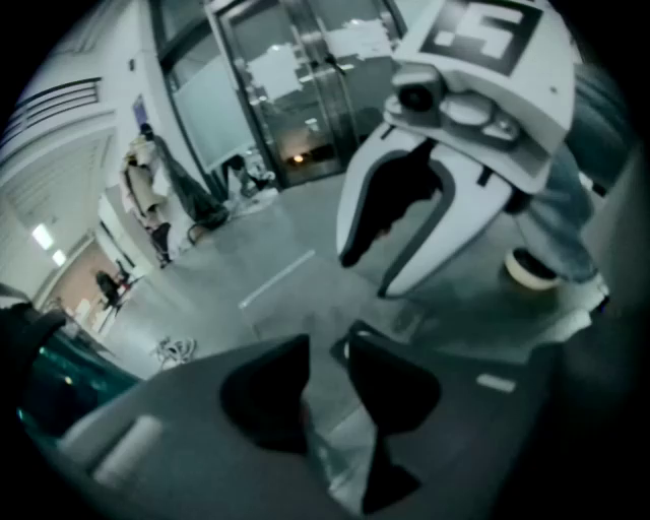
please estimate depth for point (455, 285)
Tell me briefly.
0.264 metres from the camera.

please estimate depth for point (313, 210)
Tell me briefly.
0.822 metres from the camera.

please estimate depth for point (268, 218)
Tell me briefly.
0.982 metres from the camera.

